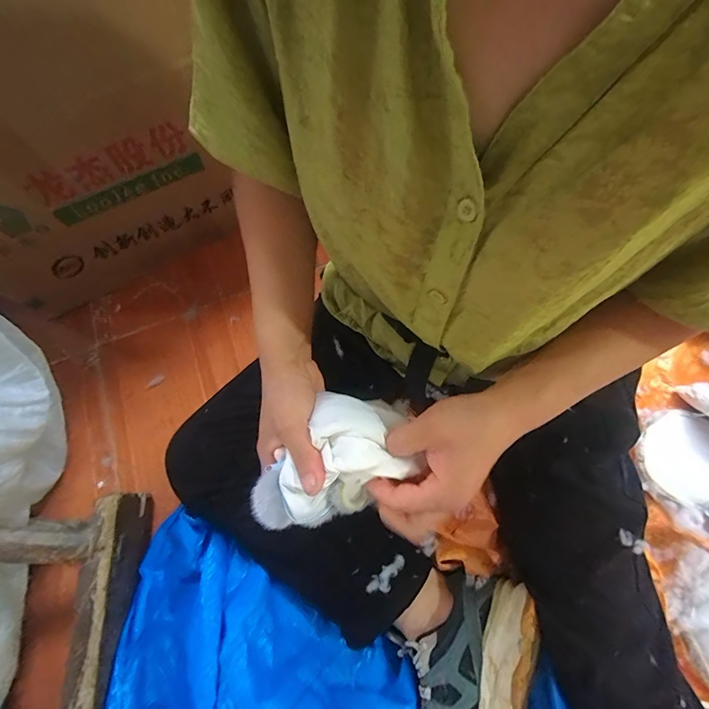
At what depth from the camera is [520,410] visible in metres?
0.282

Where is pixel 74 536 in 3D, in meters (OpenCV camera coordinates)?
(-0.335, 0.218, 0.448)

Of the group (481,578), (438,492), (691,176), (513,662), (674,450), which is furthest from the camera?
(674,450)

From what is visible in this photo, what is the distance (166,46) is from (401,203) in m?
0.433

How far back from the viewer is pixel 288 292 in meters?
0.345

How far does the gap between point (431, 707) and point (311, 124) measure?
593 mm

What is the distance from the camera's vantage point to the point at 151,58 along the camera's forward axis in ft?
1.454

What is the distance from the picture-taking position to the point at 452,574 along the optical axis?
492 mm

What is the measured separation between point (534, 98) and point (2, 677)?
30.47 inches

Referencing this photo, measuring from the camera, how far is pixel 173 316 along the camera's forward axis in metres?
0.702

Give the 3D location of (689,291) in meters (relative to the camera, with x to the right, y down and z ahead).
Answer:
(0.225, -0.043, 0.252)

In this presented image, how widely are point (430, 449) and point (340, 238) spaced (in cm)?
17.1

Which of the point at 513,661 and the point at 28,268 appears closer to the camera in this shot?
the point at 513,661

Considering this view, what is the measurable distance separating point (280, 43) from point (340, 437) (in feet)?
0.836

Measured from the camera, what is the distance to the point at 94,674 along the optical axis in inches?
16.04

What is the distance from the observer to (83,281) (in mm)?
655

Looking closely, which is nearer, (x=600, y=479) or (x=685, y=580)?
(x=600, y=479)

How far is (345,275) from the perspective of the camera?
0.341 m

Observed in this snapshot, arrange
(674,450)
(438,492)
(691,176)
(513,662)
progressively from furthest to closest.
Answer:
1. (674,450)
2. (513,662)
3. (438,492)
4. (691,176)

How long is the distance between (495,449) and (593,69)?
0.753ft

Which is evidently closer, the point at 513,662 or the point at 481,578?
the point at 513,662

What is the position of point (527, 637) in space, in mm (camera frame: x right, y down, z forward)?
(184, 301, 398)

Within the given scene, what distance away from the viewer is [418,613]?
1.519 feet
